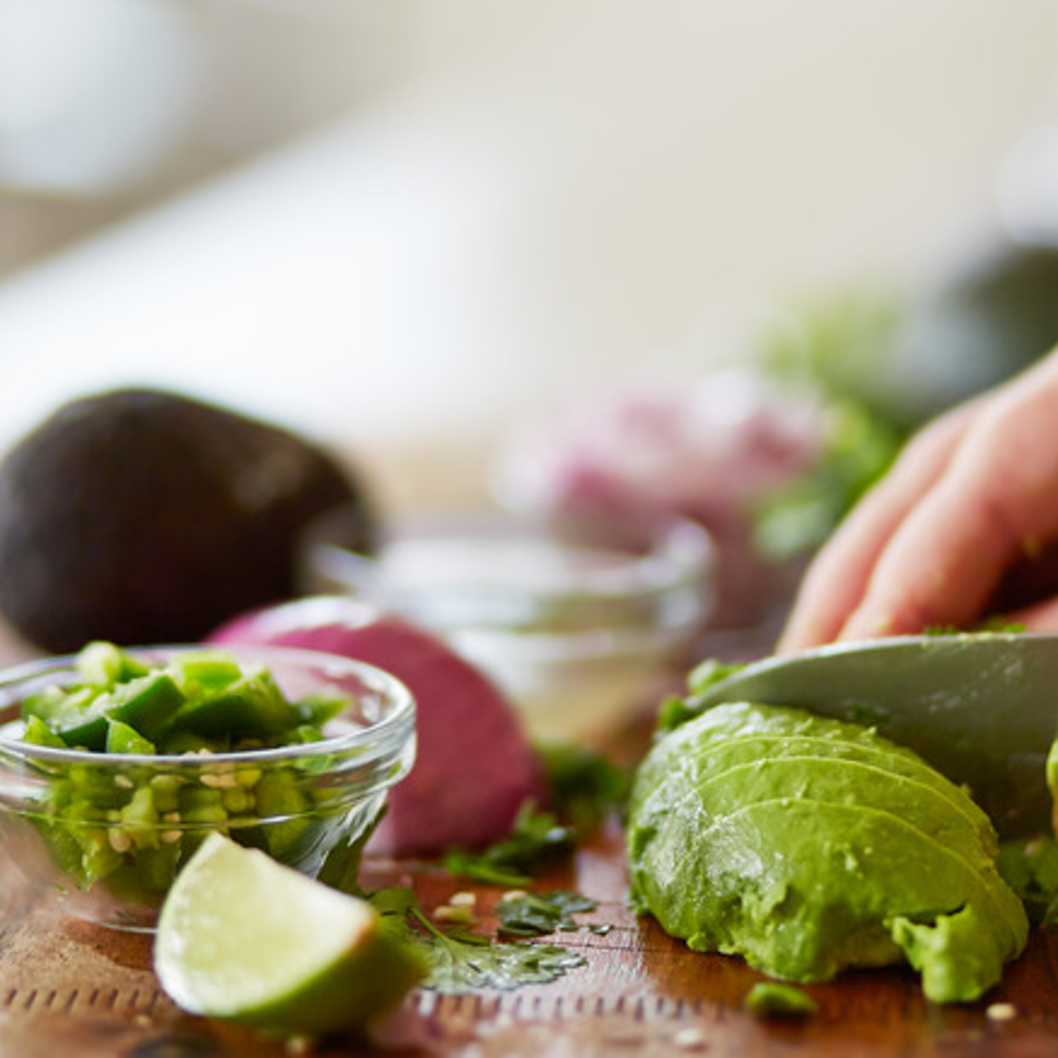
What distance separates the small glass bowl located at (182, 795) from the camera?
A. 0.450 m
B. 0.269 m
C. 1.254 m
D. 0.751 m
A
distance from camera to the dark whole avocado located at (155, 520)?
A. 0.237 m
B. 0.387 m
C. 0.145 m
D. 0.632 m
D
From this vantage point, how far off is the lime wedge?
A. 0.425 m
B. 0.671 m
A
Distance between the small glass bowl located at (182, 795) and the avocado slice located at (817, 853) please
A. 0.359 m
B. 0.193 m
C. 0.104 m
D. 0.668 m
C
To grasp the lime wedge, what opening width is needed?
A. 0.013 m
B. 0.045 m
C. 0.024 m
C
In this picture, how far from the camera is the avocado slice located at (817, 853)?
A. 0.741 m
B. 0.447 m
B
